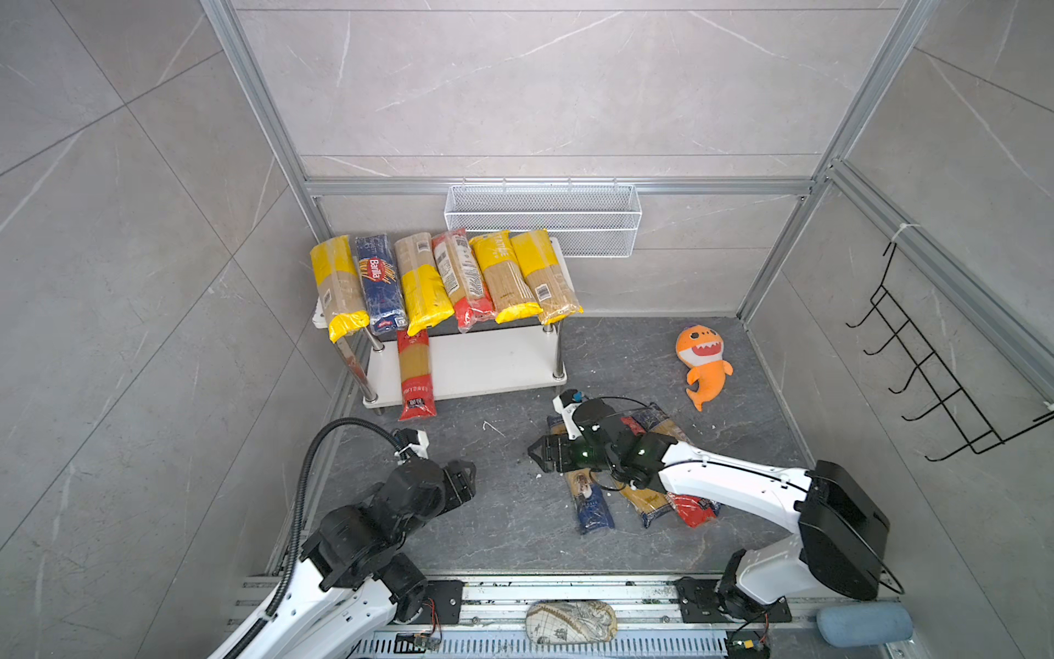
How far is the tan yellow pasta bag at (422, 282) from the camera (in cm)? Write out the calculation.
Actual size ≈ 8.5 cm
Edge pixels: (400, 287), (444, 278)
Apparent size = sqrt((444 - 400)^2 + (287 - 278)^2) = 45 px
Focal length ≈ 400 px
Depth = focal length * actual size / apparent size = 400 * 8.5 / 45 = 75.6 cm
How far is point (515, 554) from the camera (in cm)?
80.8
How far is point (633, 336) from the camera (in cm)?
119.5
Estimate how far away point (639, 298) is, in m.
1.191
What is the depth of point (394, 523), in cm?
50.5
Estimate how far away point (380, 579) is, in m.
0.645
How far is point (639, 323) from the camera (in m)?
1.221
